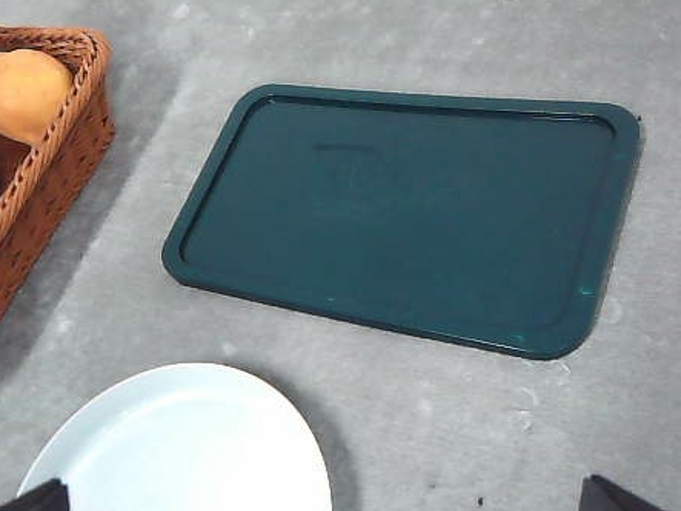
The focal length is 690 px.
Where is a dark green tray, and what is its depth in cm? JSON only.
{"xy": [446, 219], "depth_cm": 40.0}
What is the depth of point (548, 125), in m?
0.408
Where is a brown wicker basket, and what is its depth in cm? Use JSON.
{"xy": [43, 177], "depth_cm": 46.1}
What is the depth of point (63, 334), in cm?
45.2
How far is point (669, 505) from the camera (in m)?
0.305
